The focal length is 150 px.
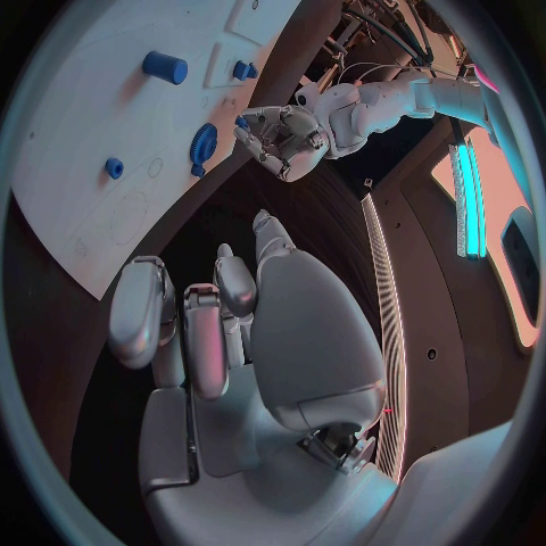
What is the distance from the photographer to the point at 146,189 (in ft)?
0.513

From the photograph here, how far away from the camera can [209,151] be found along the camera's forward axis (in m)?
0.228

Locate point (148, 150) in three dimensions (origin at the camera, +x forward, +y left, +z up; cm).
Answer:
(12.7, 14.2, 11.5)

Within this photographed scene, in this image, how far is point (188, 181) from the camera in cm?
24.7

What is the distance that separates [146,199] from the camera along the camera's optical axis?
16.6 cm

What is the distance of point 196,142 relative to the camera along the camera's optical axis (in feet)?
0.646

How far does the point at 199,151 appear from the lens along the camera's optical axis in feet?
0.698

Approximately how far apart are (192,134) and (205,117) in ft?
0.101

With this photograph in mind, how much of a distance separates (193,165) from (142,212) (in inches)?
4.58

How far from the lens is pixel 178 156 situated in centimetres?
18.5

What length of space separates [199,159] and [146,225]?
12.5cm

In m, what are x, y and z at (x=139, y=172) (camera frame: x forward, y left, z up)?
(0.130, 0.155, 0.096)

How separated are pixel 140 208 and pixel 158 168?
5.1cm

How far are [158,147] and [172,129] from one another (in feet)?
0.087

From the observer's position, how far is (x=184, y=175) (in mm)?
228

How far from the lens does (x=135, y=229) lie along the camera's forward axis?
170mm

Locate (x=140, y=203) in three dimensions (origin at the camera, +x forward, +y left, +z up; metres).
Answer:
(0.157, 0.173, 0.075)
